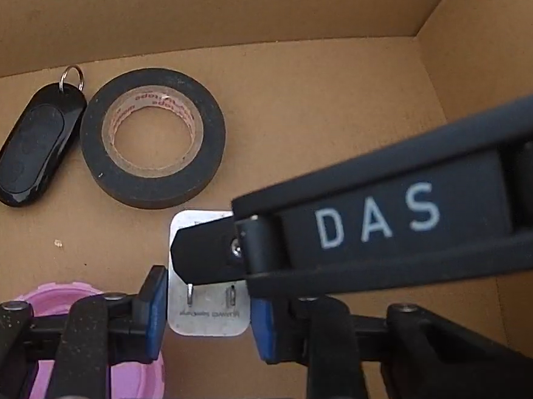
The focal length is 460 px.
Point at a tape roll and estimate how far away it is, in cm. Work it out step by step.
Position in the image: (141, 187)
Edges: (80, 138), (225, 138)
Apparent size = 225 - 80 = 145 px
Physical size ≈ 6.6 cm
Distance from the camera = focal length × physical size / apparent size = 460 × 6.6 / 145 = 20.9 cm
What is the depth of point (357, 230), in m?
0.061
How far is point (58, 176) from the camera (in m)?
0.207
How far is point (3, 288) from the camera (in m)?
0.186
